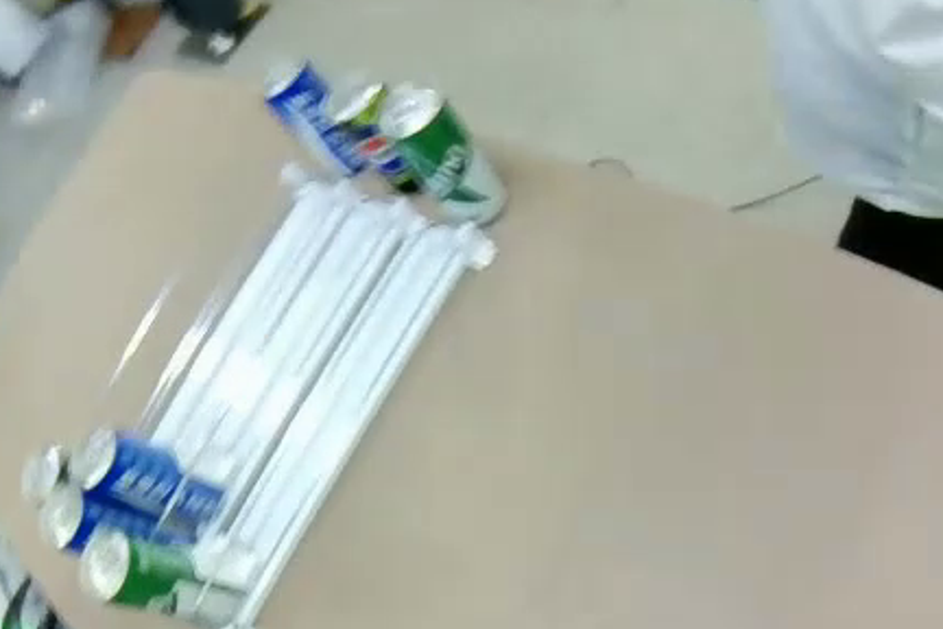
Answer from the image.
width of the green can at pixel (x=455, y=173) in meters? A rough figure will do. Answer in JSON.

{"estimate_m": 0.05}

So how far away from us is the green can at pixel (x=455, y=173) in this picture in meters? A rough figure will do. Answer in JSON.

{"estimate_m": 0.58}

